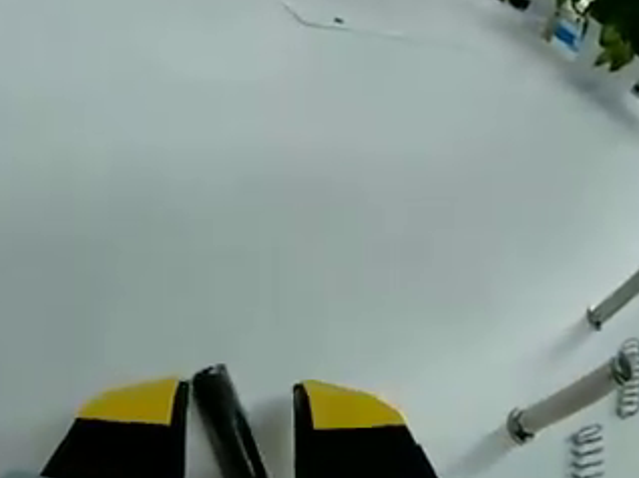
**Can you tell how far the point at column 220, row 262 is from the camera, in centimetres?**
16.2

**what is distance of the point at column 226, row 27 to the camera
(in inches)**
11.6

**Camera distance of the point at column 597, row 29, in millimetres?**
612

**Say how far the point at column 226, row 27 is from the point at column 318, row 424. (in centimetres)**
29.9

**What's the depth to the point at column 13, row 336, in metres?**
0.111

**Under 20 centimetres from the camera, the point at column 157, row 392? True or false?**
True.

